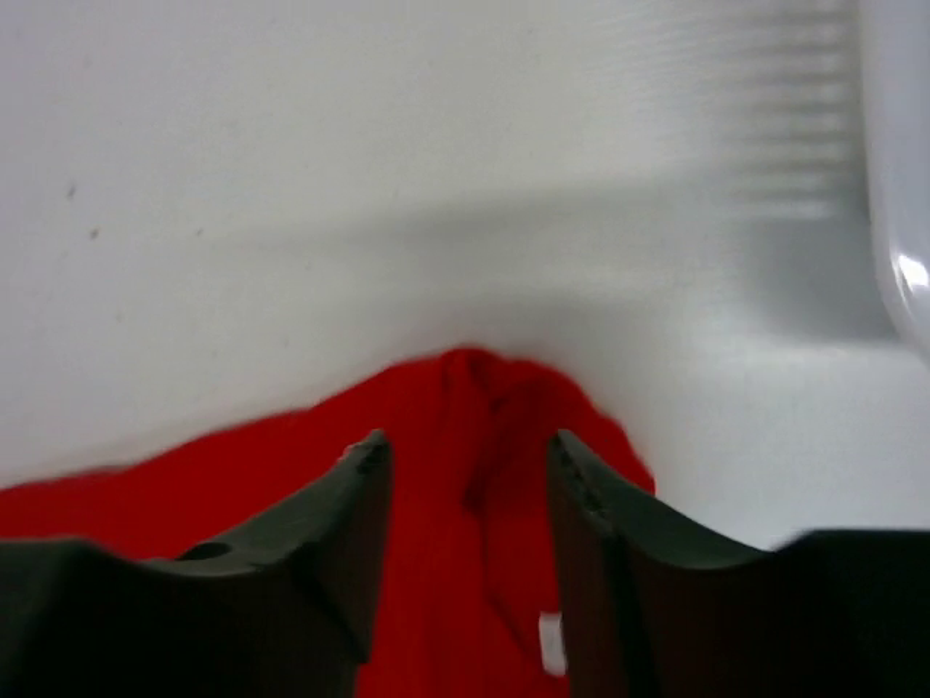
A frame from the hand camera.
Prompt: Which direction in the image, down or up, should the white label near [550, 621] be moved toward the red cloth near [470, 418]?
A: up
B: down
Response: A

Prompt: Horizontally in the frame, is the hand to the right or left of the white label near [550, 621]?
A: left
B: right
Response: A

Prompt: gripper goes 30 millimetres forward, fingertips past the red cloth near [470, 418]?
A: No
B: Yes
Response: A

